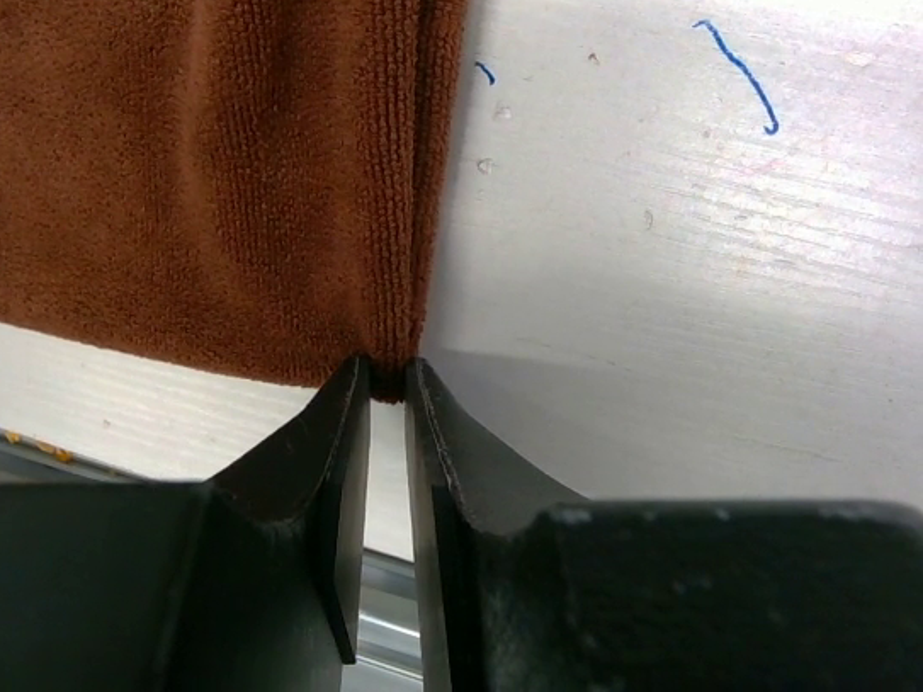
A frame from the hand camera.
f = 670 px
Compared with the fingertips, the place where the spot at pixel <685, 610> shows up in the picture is lower.
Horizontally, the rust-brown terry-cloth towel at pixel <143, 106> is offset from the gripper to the left.
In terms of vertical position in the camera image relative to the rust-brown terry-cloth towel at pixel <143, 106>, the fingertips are further down.
